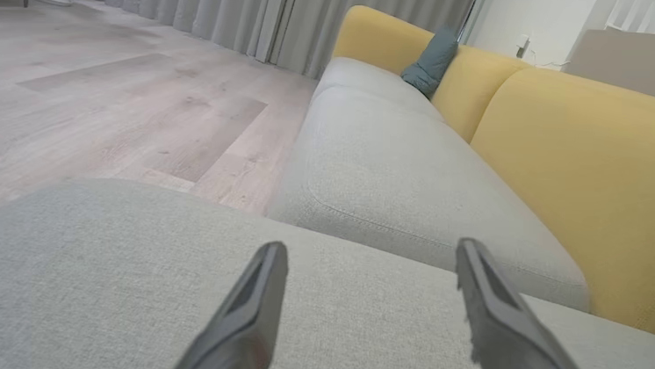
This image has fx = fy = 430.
does the camera sit more than 2m from the spot at pixel (619, 266)
Return a boolean. -> False
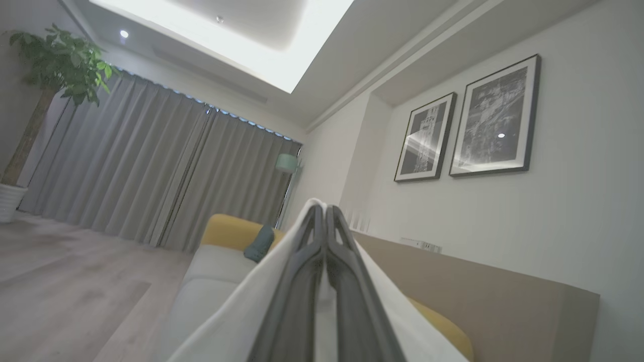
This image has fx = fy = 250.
does the camera sit more than 0.2m from the spot at pixel (351, 273)
Return a boolean. -> False
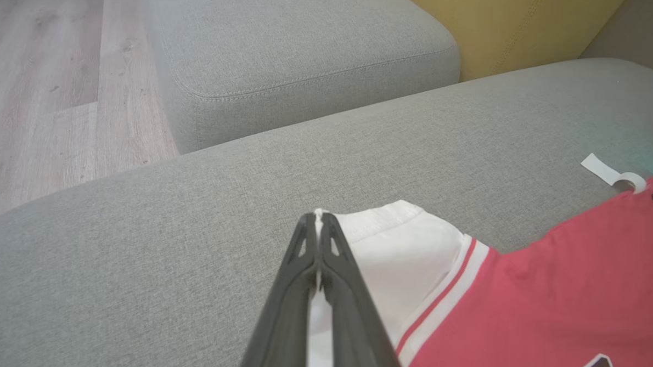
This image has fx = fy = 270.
does the camera sit more than 0.3m from the spot at pixel (23, 193)
Return a boolean. -> True
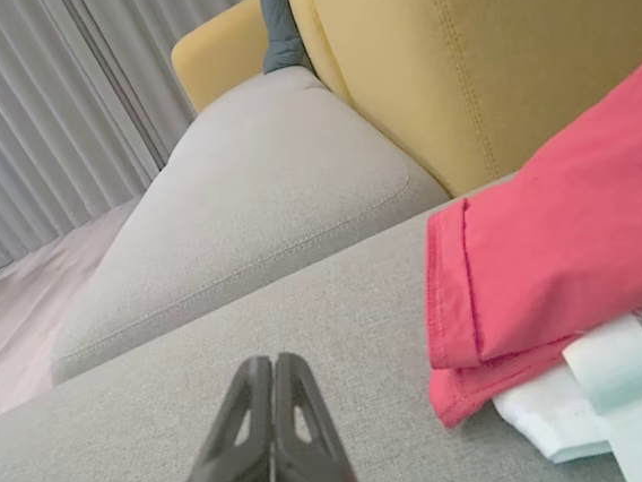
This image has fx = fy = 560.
does the camera sit more than 1m from the spot at pixel (3, 378)
Return a boolean. -> True
